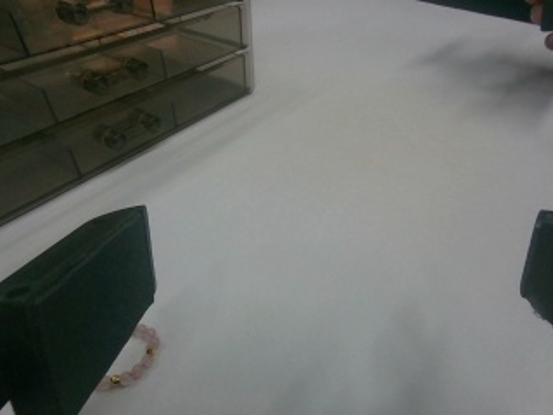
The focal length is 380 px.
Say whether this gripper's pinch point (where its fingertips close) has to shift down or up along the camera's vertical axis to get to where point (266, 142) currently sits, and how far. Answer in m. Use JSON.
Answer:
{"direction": "up", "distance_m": 0.052}

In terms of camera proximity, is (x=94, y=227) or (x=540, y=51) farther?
(x=540, y=51)

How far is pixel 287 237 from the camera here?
19.7 centimetres

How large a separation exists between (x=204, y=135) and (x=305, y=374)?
0.18 m

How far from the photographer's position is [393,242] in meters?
0.20

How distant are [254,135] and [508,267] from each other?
0.580 ft

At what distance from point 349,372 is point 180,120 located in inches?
7.78

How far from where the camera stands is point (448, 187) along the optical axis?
228 millimetres

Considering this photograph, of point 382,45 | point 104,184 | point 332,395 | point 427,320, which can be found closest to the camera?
point 332,395

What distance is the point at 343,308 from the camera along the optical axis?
166mm

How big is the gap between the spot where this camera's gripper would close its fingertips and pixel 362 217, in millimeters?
101

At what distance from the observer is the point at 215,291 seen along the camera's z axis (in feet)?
0.57

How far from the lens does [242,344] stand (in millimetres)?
154

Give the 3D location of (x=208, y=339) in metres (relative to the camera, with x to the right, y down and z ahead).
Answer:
(-0.028, 0.054, 0.156)

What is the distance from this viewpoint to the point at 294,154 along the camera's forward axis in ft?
0.82

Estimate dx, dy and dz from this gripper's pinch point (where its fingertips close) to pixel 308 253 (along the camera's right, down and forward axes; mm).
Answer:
(-1, 16, 77)

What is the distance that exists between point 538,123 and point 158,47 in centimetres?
29.0

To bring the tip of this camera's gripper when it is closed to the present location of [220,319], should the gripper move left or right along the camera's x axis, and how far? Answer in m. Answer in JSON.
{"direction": "left", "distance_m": 0.041}

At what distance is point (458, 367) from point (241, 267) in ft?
0.34

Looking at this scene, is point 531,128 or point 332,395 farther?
point 531,128

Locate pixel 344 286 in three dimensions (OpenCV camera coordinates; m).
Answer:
(0.032, 0.037, 0.175)

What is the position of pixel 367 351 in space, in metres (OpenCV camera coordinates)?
(0.037, 0.059, 0.152)

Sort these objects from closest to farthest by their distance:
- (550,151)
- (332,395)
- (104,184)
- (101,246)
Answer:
(101,246) < (332,395) < (104,184) < (550,151)

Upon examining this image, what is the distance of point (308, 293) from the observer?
0.17 m

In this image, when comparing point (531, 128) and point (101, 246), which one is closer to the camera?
point (101, 246)

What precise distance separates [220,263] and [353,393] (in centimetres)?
8.3

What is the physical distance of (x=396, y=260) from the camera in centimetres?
18.6
